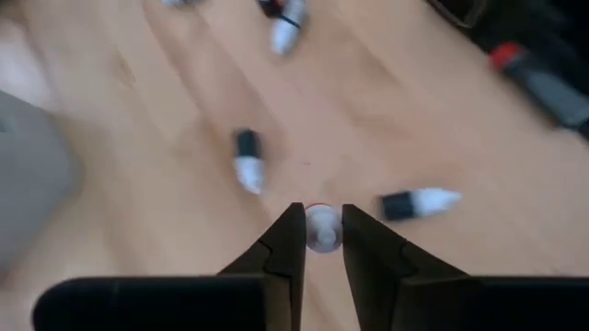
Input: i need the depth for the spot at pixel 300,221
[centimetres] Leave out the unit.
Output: 8.9
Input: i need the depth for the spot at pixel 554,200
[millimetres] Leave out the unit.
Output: 183
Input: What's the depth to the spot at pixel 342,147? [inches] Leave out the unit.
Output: 8.8
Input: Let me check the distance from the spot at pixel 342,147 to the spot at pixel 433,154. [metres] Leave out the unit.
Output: 0.064
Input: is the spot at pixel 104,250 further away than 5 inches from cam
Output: Yes
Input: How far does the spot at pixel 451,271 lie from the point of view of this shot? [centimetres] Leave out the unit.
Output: 6.0
